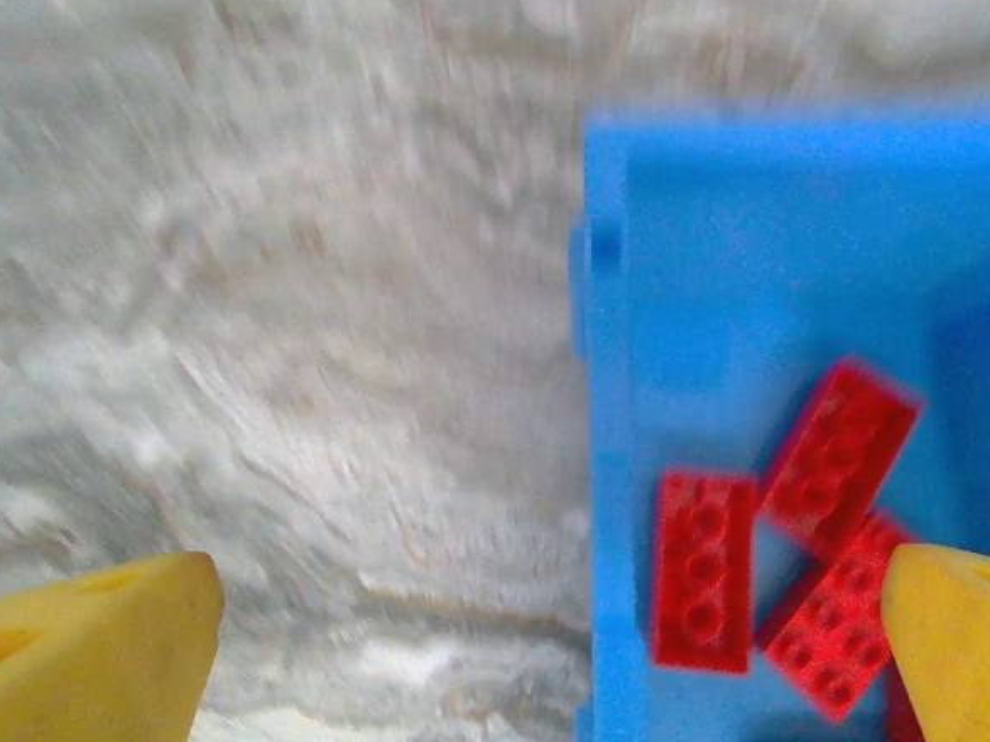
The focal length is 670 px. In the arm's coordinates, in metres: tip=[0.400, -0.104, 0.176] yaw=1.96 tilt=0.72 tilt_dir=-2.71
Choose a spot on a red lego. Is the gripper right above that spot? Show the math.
Red lego: pixel (701, 622)
Going straight down, the gripper lands at: (563, 547)
Error right in the picture ≈ 0.047 m
Error up in the picture ≈ -0.023 m
Picture right, in the arm's axes = (cos(yaw), sin(yaw)) = (cos(1.96), sin(1.96)) = (-0.379, 0.925)
Picture up, in the arm's axes = (-sin(yaw), cos(yaw)) = (-0.925, -0.379)
Move = error right * picture right + error up * picture up = 0.047 * (-0.379, 0.925) + (-0.023) * (-0.925, -0.379) = (0.003, 0.052) m
New position = tip + move = (0.400, -0.104) + (0.003, 0.052) = (0.403, -0.052) m
Length of the move = sqrt(0.003^2 + 0.052^2) = 0.052 m
Lined up (within 0.02 m)? 0.052 >= 0.02, so no
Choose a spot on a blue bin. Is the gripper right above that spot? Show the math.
Blue bin: pixel (750, 252)
Going straight down, the gripper lands at: (563, 547)
Error right in the picture ≈ 0.064 m
Error up in the picture ≈ 0.096 m
Picture right, in the arm's axes = (cos(yaw), sin(yaw)) = (cos(1.96), sin(1.96)) = (-0.379, 0.925)
Picture up, in the arm's axes = (-sin(yaw), cos(yaw)) = (-0.925, -0.379)
Move = error right * picture right + error up * picture up = 0.064 * (-0.379, 0.925) + 0.096 * (-0.925, -0.379) = (-0.113, 0.023) m
New position = tip + move = (0.400, -0.104) + (-0.113, 0.023) = (0.287, -0.081) m
Length of the move = sqrt((-0.113)^2 + 0.023^2) = 0.115 m
Lined up (within 0.02 m)? 0.115 >= 0.02, so no
